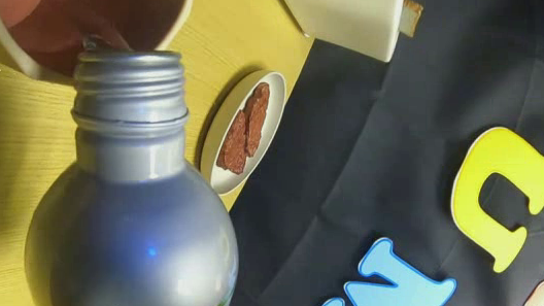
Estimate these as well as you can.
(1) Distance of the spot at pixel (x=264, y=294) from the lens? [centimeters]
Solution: 75.0 cm
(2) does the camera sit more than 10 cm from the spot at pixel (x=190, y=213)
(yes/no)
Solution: no
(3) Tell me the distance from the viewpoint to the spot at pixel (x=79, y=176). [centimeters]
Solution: 7.2 cm
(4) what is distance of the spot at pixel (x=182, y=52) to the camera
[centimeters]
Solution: 30.9 cm
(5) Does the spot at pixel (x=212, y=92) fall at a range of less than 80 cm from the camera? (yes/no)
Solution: yes
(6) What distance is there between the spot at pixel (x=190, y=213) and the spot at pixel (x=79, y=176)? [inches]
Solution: 1.2 in
